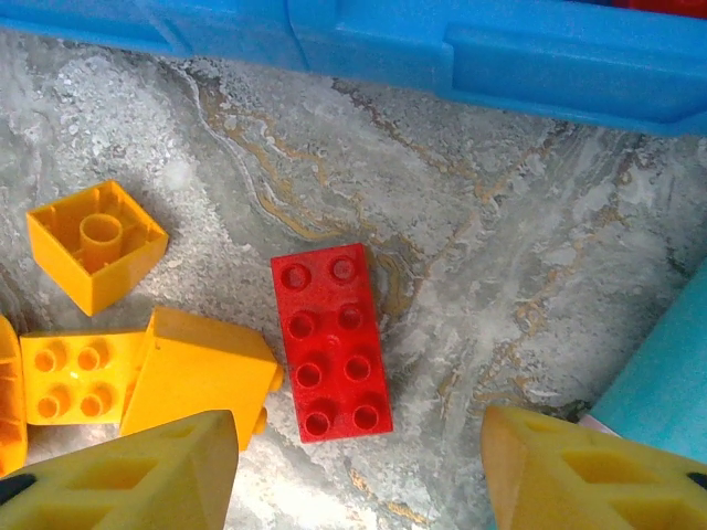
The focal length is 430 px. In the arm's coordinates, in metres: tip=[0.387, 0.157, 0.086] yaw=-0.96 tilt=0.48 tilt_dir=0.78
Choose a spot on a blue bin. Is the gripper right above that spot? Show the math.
Blue bin: pixel (580, 61)
Where the gripper would land: (372, 380)
Gap right in the image ≈ 0.054 m
Gap up in the image ≈ 0.082 m
Image right, in the arm's axes = (cos(yaw), sin(yaw)) = (cos(-0.96), sin(-0.96)) = (0.574, -0.819)
Image up, in the arm's axes = (-sin(yaw), cos(yaw)) = (0.819, 0.574)
Move = gap right × image right + gap up × image up = 0.054 × (0.574, -0.819) + 0.082 × (0.819, 0.574) = (0.098, 0.003) m
New position = tip + move = (0.387, 0.157) + (0.098, 0.003) = (0.485, 0.160) m
Distance to move = √(0.098² + 0.003²) = 0.098 m
Lined up (within 0.02 m)? 0.098 ≥ 0.02, so no
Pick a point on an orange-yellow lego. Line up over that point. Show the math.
Orange-yellow lego: pixel (94, 240)
Where the gripper would land: (372, 380)
Gap right in the image ≈ -0.098 m
Gap up in the image ≈ 0.049 m
Image right, in the arm's axes = (cos(yaw), sin(yaw)) = (cos(-0.96), sin(-0.96)) = (0.574, -0.819)
Image up, in the arm's axes = (-sin(yaw), cos(yaw)) = (0.819, 0.574)
Move = gap right × image right + gap up × image up = -0.098 × (0.574, -0.819) + 0.049 × (0.819, 0.574) = (-0.016, 0.108) m
New position = tip + move = (0.387, 0.157) + (-0.016, 0.108) = (0.371, 0.265) m
Distance to move = √((-0.016)² + 0.108²) = 0.109 m
Lined up before moving (within 0.02 m)? 0.109 ≥ 0.02, so no
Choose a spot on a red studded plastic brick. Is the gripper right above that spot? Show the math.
Red studded plastic brick: pixel (323, 286)
Where the gripper would land: (372, 380)
Gap right in the image ≈ -0.014 m
Gap up in the image ≈ 0.031 m
Image right, in the arm's axes = (cos(yaw), sin(yaw)) = (cos(-0.96), sin(-0.96)) = (0.574, -0.819)
Image up, in the arm's axes = (-sin(yaw), cos(yaw)) = (0.819, 0.574)
Move = gap right × image right + gap up × image up = -0.014 × (0.574, -0.819) + 0.031 × (0.819, 0.574) = (0.017, 0.029) m
New position = tip + move = (0.387, 0.157) + (0.017, 0.029) = (0.404, 0.186) m
Distance to move = √(0.017² + 0.029²) = 0.034 m
Lined up (within 0.02 m)? 0.034 ≥ 0.02, so no
